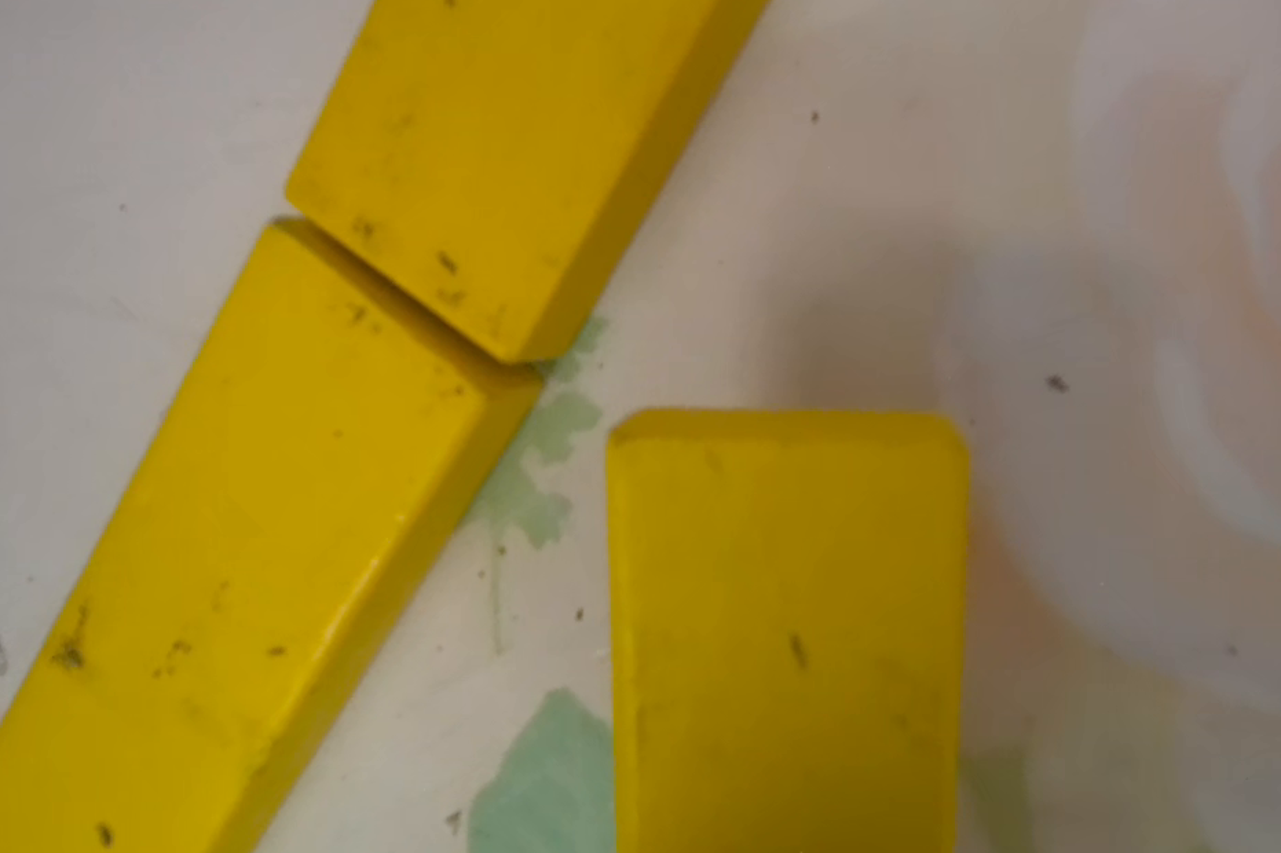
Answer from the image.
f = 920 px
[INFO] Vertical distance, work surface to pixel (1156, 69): 0.0 inches
